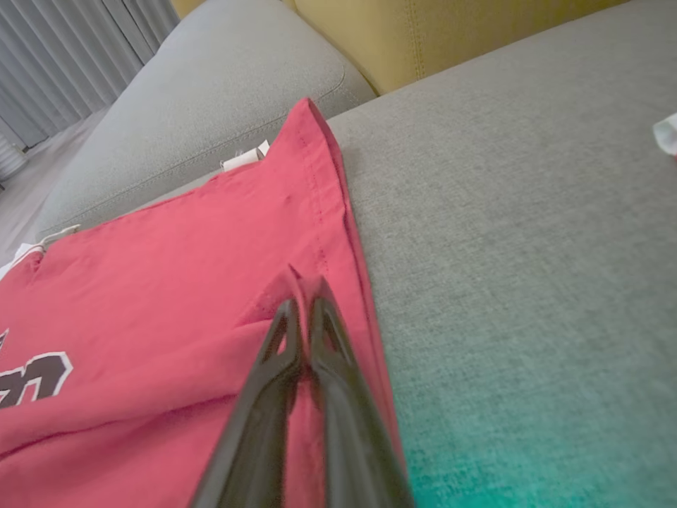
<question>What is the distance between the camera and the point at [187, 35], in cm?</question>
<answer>That's 111.5 centimetres.</answer>
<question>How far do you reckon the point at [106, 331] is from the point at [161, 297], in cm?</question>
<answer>Approximately 3.2 centimetres.</answer>
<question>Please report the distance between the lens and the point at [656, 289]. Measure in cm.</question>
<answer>Looks like 10.7 centimetres.</answer>
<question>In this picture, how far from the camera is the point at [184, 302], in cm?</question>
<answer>Depth: 15.9 centimetres.</answer>
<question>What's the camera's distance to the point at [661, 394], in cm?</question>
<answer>That's 8.8 centimetres.</answer>
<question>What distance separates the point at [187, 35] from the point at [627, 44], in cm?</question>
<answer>Close to 125.0 centimetres.</answer>
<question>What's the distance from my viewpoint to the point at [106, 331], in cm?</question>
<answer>16.0 centimetres.</answer>
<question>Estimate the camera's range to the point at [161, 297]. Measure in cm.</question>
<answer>Looks like 16.6 centimetres.</answer>
